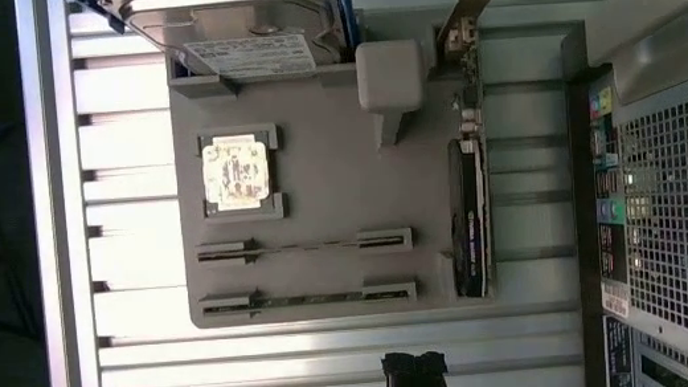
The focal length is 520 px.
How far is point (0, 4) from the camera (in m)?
1.214
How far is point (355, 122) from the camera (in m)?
0.362
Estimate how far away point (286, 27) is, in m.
0.255
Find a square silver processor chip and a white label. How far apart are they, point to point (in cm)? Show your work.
Square silver processor chip: pixel (237, 183), depth ≈ 34.9 cm
White label: pixel (258, 57), depth ≈ 29.8 cm
Difference across the image ≈ 7.4 cm
Depth difference = 34.9 - 29.8 = 5.1 cm
Straight-line distance = sqrt(difference across the image^2 + depth difference^2) = sqrt(7.4^2 + 5.1^2) = 9.0 cm
